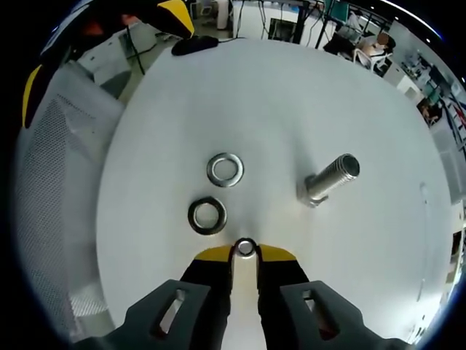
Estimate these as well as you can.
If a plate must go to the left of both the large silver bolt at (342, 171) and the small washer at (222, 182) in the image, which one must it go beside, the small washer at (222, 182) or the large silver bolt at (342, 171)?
the small washer

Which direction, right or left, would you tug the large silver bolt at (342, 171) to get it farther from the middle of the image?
right

